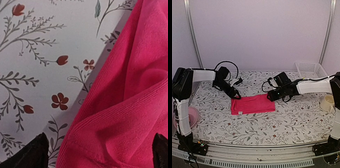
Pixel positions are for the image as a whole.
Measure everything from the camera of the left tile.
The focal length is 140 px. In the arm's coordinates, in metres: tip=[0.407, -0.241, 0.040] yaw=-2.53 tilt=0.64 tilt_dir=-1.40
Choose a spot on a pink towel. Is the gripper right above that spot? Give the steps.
Pink towel: at (146, 78)
Where the gripper would land: (95, 137)
Error right in the picture ≈ 0.051 m
Error up in the picture ≈ 0.051 m
Picture right, in the arm's axes = (cos(yaw), sin(yaw)) = (cos(-2.53), sin(-2.53)) = (-0.819, -0.574)
Picture up, in the arm's axes = (-sin(yaw), cos(yaw)) = (0.574, -0.819)
Move = error right · picture right + error up · picture up = 0.051 · (-0.819, -0.574) + 0.051 · (0.574, -0.819) = (-0.012, -0.071) m
New position = tip + move = (0.407, -0.241) + (-0.012, -0.071) = (0.395, -0.312) m
Distance to move = √((-0.012)² + (-0.071)²) = 0.072 m
Lined up (within 0.02 m)? 0.072 ≥ 0.02, so no
